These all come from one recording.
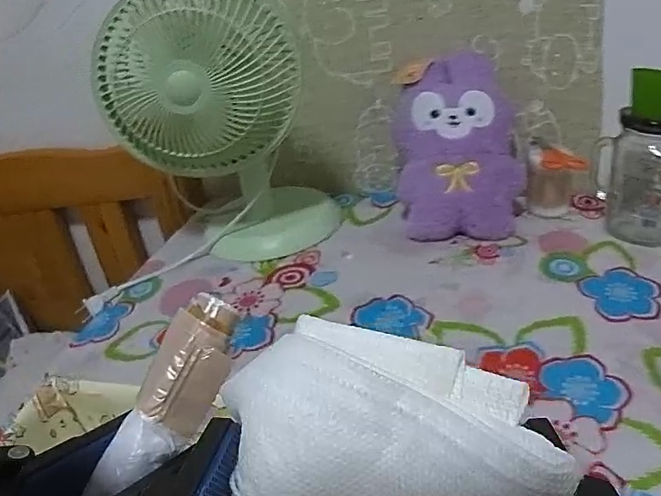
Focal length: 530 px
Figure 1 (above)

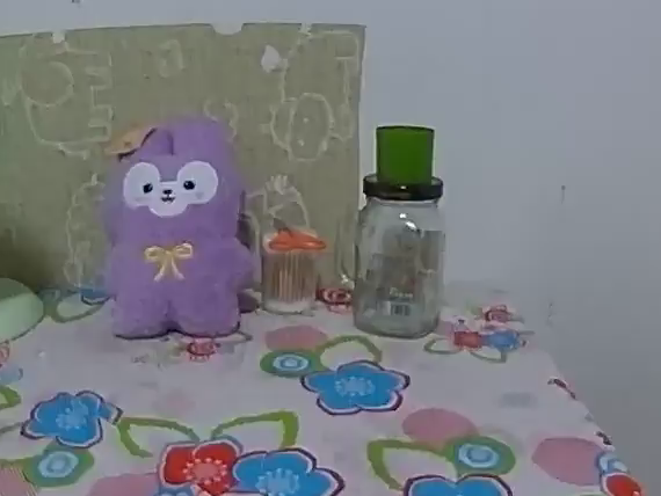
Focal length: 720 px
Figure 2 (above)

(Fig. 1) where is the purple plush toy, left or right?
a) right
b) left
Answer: a
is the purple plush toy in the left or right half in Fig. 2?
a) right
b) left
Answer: b
